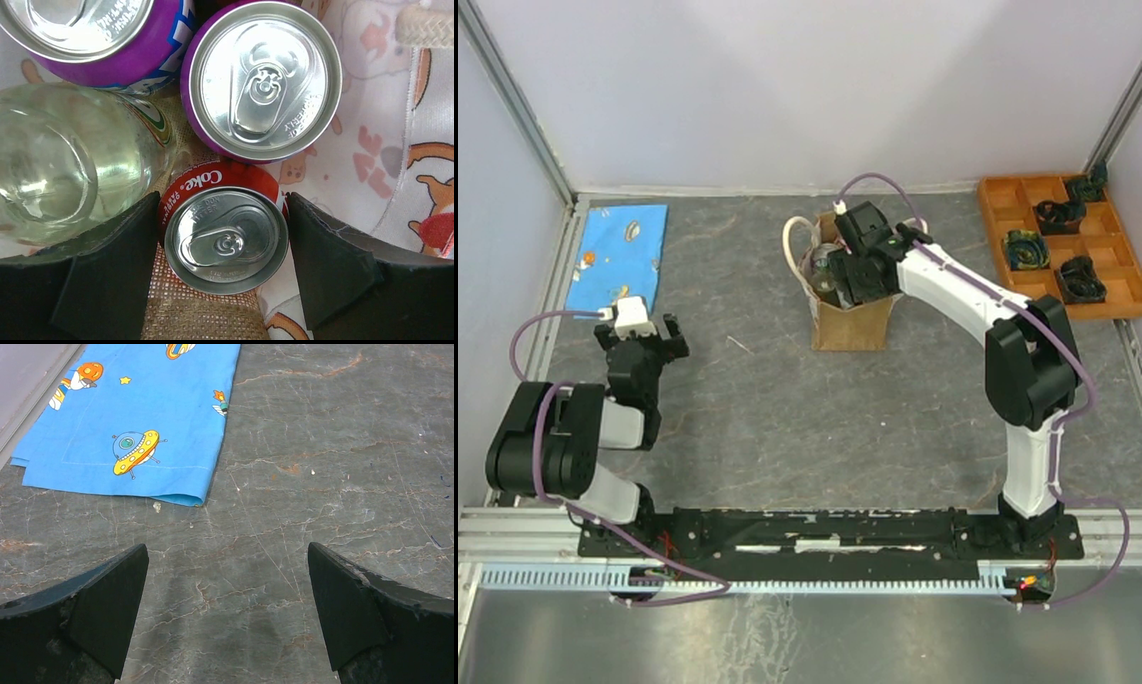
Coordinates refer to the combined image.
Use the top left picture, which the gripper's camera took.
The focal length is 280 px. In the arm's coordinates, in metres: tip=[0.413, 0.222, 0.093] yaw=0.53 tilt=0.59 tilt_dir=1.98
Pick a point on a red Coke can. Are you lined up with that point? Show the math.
Red Coke can: at (225, 244)
Where the gripper would land: (223, 201)
Offset right in the picture ≈ -0.002 m
Offset up in the picture ≈ -0.003 m
Picture right, in the arm's axes = (cos(yaw), sin(yaw)) = (cos(0.53), sin(0.53)) = (0.863, 0.506)
Picture up, in the arm's axes = (-sin(yaw), cos(yaw)) = (-0.506, 0.863)
Move = offset right * picture right + offset up * picture up = -0.002 * (0.863, 0.506) + (-0.003) * (-0.506, 0.863) = (0.000, -0.004) m
Target = tip + move = (0.413, 0.222) + (0.000, -0.004) = (0.413, 0.218) m
Distance to move = sqrt(0.000^2 + (-0.004)^2) = 0.004 m
Lined up (within 0.02 m)? 0.004 < 0.02, so yes
